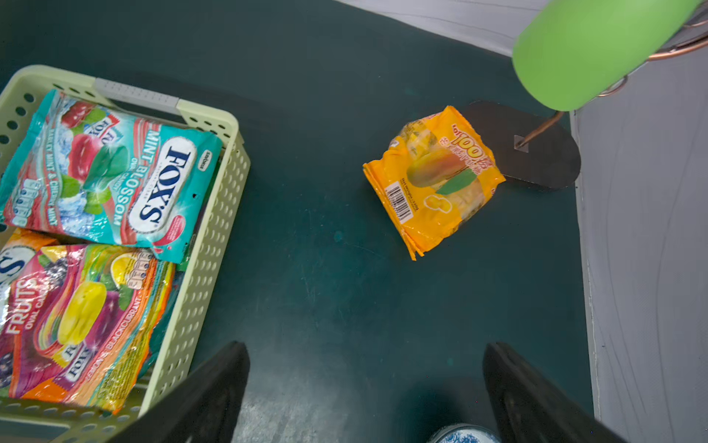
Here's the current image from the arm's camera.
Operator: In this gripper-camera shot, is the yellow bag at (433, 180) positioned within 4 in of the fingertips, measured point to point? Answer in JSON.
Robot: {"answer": false}
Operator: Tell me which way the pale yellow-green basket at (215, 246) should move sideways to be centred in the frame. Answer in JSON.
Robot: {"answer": "right"}
